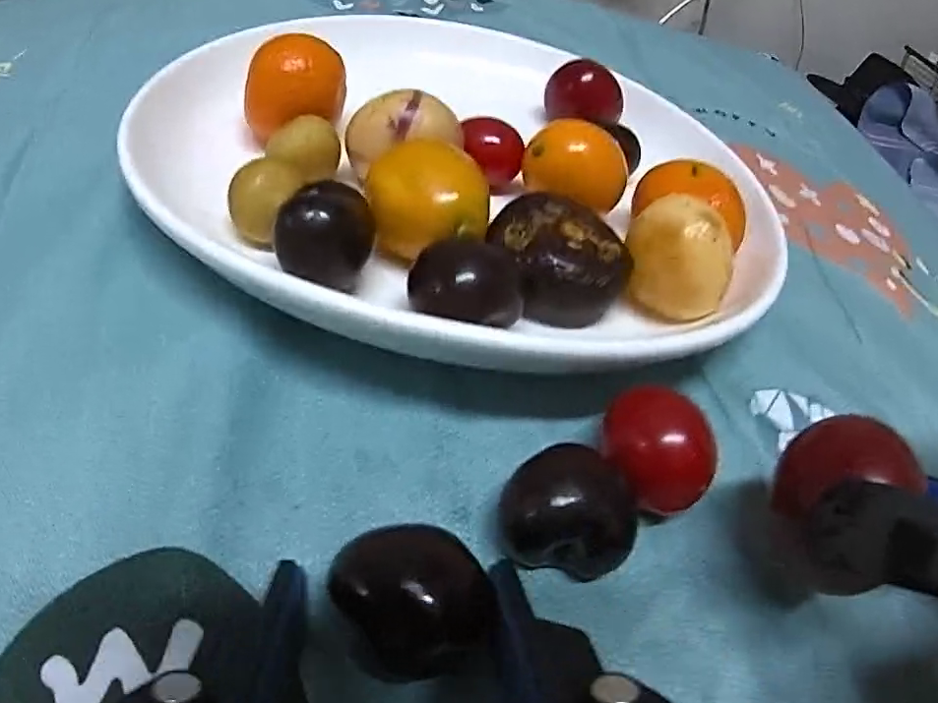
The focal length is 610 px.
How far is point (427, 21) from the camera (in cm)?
27.5
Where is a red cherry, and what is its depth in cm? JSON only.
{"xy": [659, 447], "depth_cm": 13.3}
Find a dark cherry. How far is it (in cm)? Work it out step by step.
Pixel: (413, 615)
Edge pixels: (353, 630), (480, 564)
Apparent size = √((480 - 353)² + (630 - 564)²) = 143 px
True size ≈ 2.7 cm
Distance from the camera = focal length · true size / apparent size = 610 · 2.7 / 143 = 11.5 cm
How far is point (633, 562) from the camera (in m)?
0.14
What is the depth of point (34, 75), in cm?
26.9
